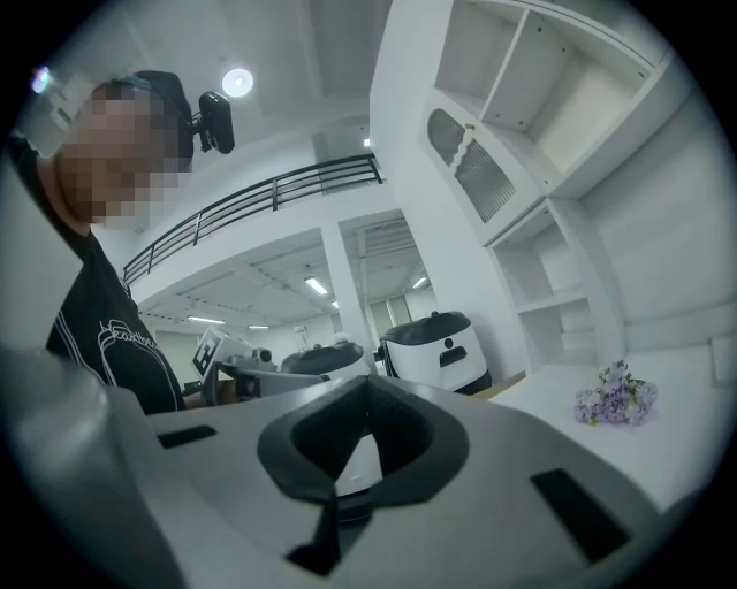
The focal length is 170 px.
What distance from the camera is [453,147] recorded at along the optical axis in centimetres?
53.0

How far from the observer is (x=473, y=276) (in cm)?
103.9

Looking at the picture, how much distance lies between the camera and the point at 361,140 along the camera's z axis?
101.39 inches

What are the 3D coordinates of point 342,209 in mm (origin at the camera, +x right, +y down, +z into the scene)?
(-299, -983, 1953)

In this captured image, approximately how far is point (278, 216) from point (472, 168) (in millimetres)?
2164

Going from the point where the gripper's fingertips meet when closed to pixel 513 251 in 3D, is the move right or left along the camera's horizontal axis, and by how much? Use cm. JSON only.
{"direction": "right", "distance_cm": 55.9}

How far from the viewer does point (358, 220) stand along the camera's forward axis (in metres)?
2.00

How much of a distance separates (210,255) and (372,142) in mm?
2888

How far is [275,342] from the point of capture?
5.44 meters

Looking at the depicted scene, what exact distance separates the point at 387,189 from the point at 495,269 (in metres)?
1.96

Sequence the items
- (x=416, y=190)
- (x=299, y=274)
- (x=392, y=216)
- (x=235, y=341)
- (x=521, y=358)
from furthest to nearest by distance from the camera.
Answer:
(x=299, y=274)
(x=392, y=216)
(x=416, y=190)
(x=521, y=358)
(x=235, y=341)

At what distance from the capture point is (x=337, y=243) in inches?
72.98

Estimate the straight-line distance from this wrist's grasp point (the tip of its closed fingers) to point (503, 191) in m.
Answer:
0.62

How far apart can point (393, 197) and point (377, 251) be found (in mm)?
1417

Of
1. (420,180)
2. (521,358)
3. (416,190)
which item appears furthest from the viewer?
(416,190)

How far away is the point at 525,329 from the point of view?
46.6 centimetres

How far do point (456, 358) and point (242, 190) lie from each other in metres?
3.65

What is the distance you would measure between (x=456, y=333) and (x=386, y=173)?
220.4 centimetres

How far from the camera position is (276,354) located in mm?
5363

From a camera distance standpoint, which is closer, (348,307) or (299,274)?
(348,307)

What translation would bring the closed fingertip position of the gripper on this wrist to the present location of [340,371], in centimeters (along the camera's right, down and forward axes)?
(-13.2, 35.0, 72.6)

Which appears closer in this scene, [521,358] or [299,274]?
[521,358]

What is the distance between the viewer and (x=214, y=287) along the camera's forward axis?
274.2 cm

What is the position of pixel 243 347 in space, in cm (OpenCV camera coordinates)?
(-16.3, 7.4, 19.5)

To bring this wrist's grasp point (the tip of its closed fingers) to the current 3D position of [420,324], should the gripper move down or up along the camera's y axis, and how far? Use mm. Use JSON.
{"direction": "down", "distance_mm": 129}

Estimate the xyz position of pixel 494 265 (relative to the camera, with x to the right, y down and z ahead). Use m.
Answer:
(0.458, -0.097, 0.541)

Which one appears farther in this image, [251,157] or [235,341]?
[251,157]
